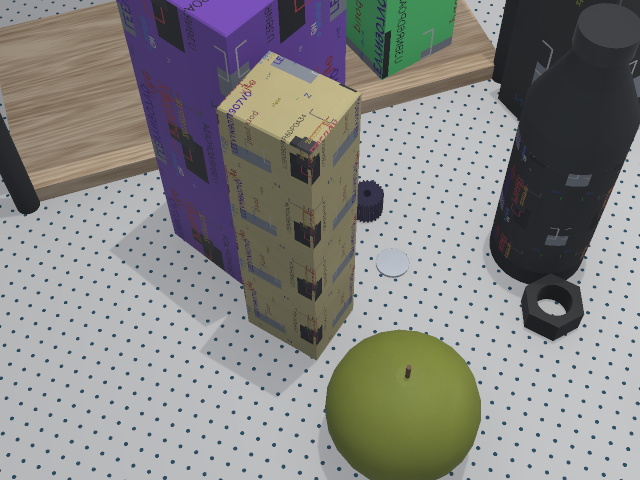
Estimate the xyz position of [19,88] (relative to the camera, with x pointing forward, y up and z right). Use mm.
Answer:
(643, 106, -211)

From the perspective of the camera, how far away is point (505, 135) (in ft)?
2.074

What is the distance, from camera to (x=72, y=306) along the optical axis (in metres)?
0.560

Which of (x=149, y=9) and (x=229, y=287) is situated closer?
(x=149, y=9)

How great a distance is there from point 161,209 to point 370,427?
0.229 m

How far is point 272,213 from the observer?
0.435 metres

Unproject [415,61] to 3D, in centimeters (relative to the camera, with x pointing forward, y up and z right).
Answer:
(65.0, 12.7, 6.8)

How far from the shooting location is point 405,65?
0.647m

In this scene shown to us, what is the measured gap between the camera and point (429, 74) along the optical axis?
2.120 ft

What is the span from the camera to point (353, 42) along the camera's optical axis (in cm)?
65.2

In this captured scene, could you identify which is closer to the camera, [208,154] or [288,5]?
[288,5]

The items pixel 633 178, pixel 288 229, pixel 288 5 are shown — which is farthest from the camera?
pixel 633 178

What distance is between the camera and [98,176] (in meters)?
0.604

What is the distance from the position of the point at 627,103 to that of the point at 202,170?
0.220 meters

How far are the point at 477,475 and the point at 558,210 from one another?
5.94 inches

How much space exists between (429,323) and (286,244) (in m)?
0.139

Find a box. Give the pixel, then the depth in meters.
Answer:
[293, 198], 0.413 meters

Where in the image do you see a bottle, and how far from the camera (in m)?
[569,149], 0.459 m

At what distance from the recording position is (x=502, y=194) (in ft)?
1.764
